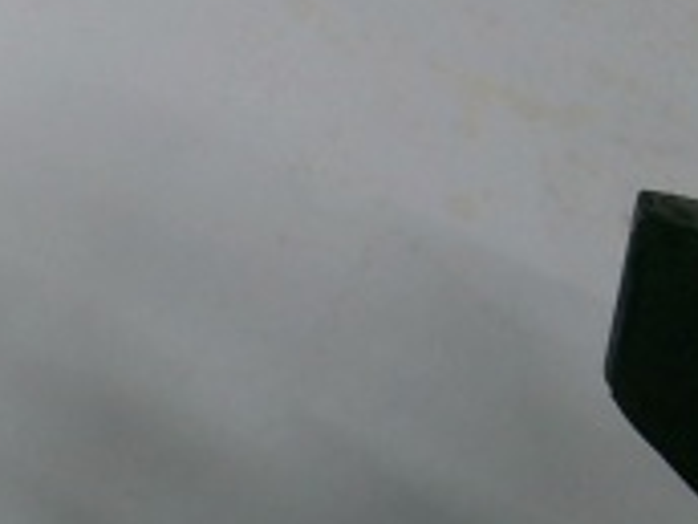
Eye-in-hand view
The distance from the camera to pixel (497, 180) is 156 millimetres.
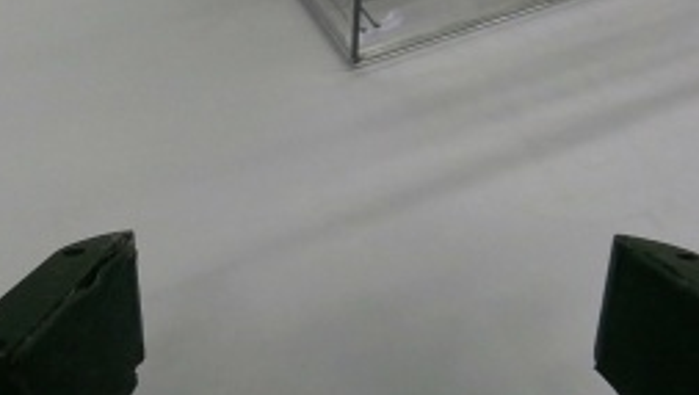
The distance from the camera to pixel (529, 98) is 182 millimetres.
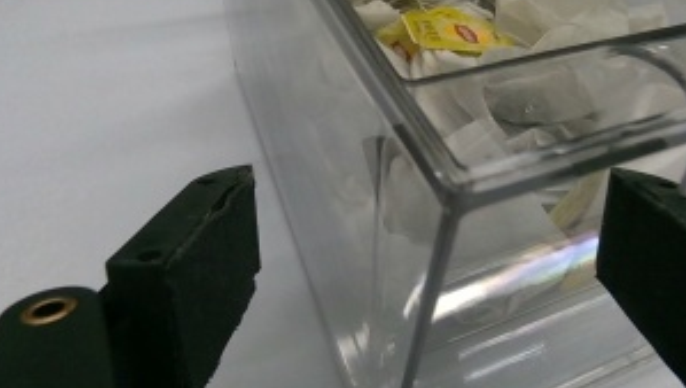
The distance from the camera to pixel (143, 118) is 220 millimetres.
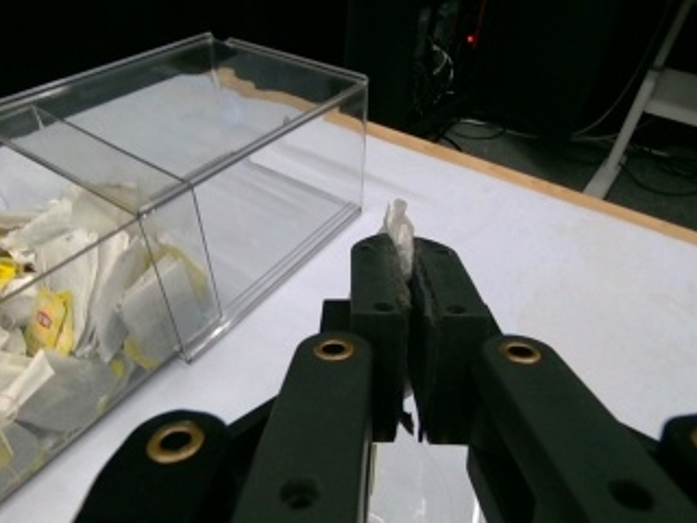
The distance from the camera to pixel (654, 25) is 1521 millimetres.
